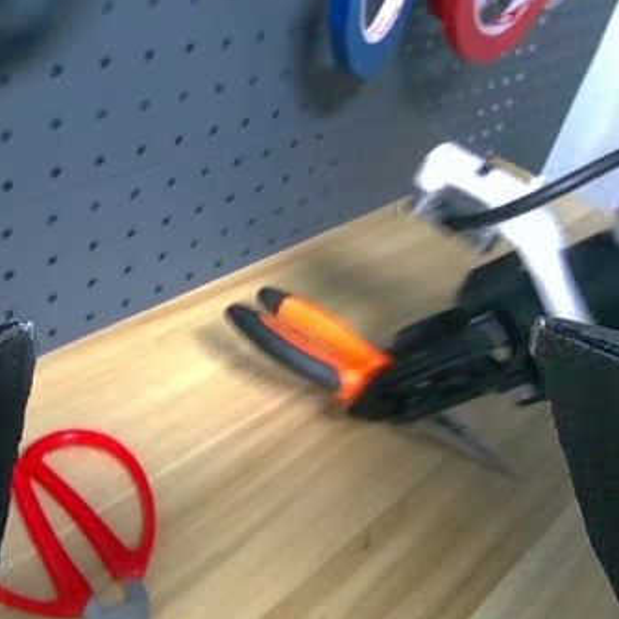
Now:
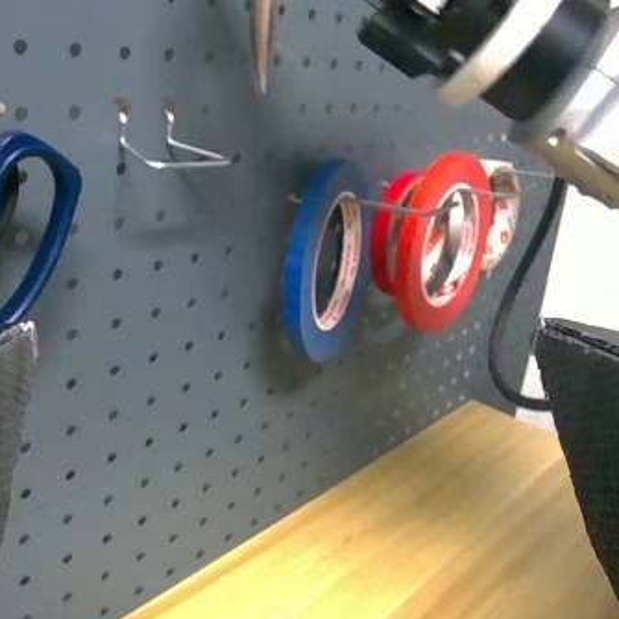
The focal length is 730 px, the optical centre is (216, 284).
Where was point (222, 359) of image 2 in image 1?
[259, 63]
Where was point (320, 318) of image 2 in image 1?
[367, 29]
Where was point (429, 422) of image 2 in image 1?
hidden
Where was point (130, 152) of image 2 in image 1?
out of view
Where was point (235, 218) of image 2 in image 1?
out of view
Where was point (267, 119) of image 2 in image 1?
out of view
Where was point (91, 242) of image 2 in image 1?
out of view
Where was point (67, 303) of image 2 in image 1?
out of view
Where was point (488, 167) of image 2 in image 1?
out of view
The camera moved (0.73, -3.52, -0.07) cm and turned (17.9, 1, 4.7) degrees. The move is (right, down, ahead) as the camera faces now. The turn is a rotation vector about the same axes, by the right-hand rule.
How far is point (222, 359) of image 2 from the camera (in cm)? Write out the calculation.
Match in image 1: (259, 63)
Lens distortion: small
Without the rotation = (259, 63) rotated by (-17.9, -1, -4.7) degrees = (236, 295)
Disparity in y = 295 − 359 = -64 px
Pixels from centre = 295 − 284 = 11 px
Depth = (focal length × move down − pixels from centre × move ahead) ÷ disparity = (730 × (-3.52) − 11 × (-0.07)) ÷ (-64) = (-2569.6 − (-0.77)) ÷ (-64) = -2568.83 ÷ (-64) = 40.1 cm
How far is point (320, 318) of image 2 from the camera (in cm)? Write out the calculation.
Match in image 1: (367, 29)
Lens distortion: small
Without the rotation = (367, 29) rotated by (-17.9, -1, -4.7) degrees = (334, 257)
Disparity in y = 257 − 318 = -61 px
Pixels from centre = 257 − 284 = -27 px
Depth = (focal length × move down − pixels from centre × move ahead) ÷ disparity = (730 × (-3.52) − (-27) × (-0.07)) ÷ (-61) = (-2569.6 − 1.89) ÷ (-61) = -2571.49 ÷ (-61) = 42.2 cm
